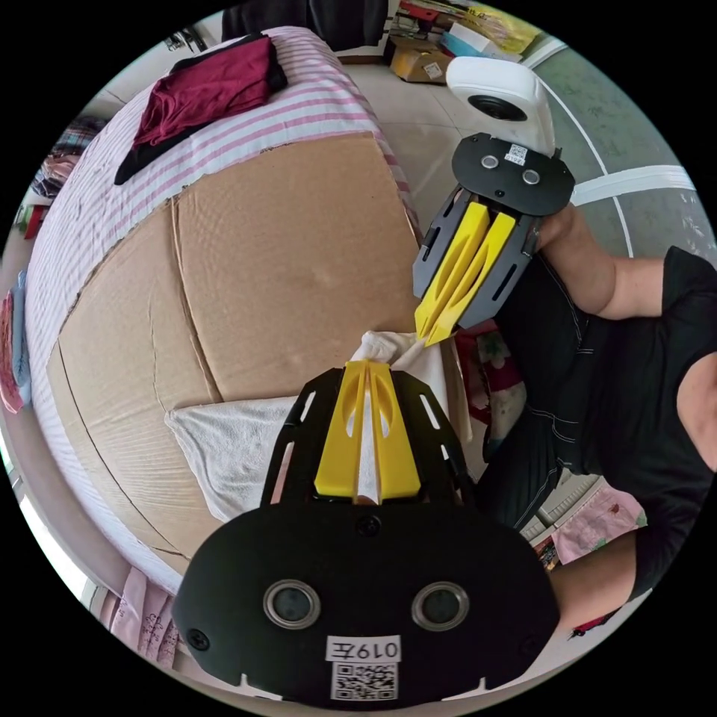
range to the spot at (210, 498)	12.4 in
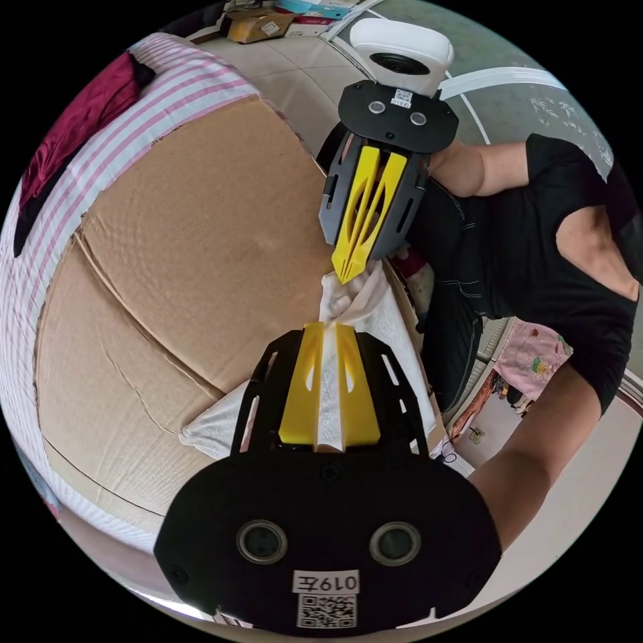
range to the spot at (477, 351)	31.3 in
